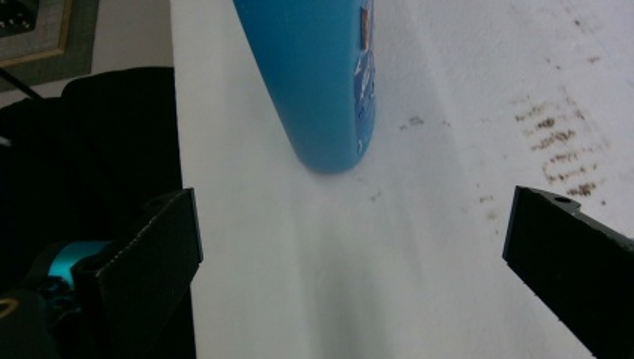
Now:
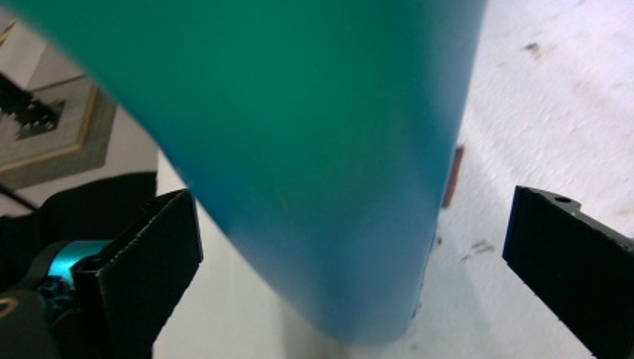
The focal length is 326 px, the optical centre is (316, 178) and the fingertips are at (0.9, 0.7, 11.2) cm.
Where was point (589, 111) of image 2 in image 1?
[515, 29]
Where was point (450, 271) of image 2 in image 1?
[391, 134]
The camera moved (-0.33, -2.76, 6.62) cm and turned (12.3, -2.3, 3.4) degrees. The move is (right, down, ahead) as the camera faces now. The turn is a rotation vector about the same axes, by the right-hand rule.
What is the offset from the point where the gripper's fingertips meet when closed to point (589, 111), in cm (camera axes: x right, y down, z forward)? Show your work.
Same point in image 1: (515, 29)
Lens distortion: small
Corrected for the turn = (515, 29) rotated by (-12.3, 2.3, -3.4) degrees = (511, 94)
Parallax in x = 511 - 589 = -78 px
Pixels from centre = 511 - 316 = 195 px
Depth = (focal length * move right - pixels from centre * move ahead) / parallax = (326 * (-0.33) - 195 * 6.62) / (-78) = (-107.58 - 1290.9) / (-78) = -1398.48 / (-78) = 17.9 cm
Right of the camera: about 15.2 cm
Down from the camera: about -3.7 cm
From the fingertips = (right, down, depth) - fingertips = (15.2, -3.7, 17.9) - (0.9, 0.7, 11.2) = (14.3, -4.4, 6.7) cm
Between the fingers? no
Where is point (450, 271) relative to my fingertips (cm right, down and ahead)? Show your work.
Same point in image 1: (391, 134)
Lens distortion: small
Corrected for the turn = (391, 134) rotated by (-12.3, 2.3, -3.4) degrees = (404, 199)
Parallax in y = 199 - 271 = -72 px
Pixels from centre = 199 - 178 = 21 px
Depth = (focal length * move down - pixels from centre * move ahead) / parallax = (326 * (-2.76) - 21 * 6.62) / (-72) = (-899.76 - 139.02) / (-72) = -1038.78 / (-72) = 14.4 cm
Right of the camera = (x - centre x) * depth / focal length = (450 - 316) * 14.4 / 326 = 5.9 cm
Down from the camera = (y - centre y) * depth / focal length = (271 - 178) * 14.4 / 326 = 4.1 cm
From the fingertips = (right, down, depth) - fingertips = (5.9, 4.1, 14.4) - (0.9, 0.7, 11.2) = (5.0, 3.4, 3.2) cm
Between the fingers? no
